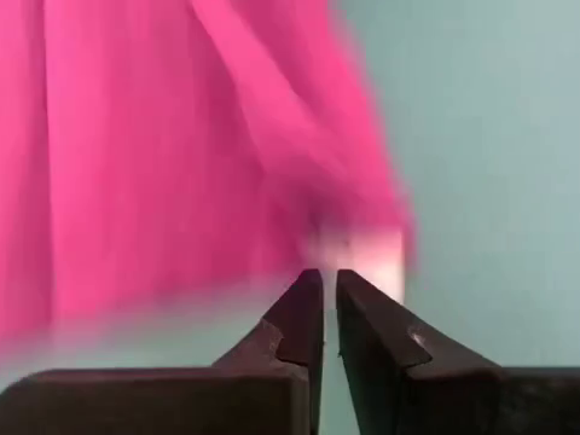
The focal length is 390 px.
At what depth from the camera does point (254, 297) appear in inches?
6.15

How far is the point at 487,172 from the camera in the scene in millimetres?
171

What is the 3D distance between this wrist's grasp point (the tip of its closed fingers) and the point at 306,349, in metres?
0.047

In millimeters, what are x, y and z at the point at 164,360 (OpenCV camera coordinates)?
(-49, 56, 153)

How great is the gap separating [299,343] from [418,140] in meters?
0.136

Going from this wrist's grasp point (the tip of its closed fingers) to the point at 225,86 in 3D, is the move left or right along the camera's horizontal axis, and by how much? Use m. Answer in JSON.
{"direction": "left", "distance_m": 0.038}

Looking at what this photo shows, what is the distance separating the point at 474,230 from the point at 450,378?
0.134 m

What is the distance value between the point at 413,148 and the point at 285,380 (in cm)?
15.8

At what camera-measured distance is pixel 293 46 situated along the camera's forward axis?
0.169 meters

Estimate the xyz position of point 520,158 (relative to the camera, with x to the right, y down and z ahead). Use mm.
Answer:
(103, -26, 173)

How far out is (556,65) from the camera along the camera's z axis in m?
0.184

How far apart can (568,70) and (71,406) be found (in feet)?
0.751

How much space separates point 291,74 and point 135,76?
2.55 inches

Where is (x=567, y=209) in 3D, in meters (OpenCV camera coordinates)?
(0.118, -0.003, 0.165)

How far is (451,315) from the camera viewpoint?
0.153 m

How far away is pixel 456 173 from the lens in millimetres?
171

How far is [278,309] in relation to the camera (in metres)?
0.080

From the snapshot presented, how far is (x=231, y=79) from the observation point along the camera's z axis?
16.5 centimetres

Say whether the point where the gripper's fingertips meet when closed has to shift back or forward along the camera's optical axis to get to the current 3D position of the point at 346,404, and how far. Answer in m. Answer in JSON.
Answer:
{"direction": "forward", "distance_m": 0.039}

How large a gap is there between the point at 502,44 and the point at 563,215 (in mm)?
89

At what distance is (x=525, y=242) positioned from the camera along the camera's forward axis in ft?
0.529

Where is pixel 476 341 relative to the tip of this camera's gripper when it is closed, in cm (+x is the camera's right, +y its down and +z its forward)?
(6.2, 2.8, 4.1)
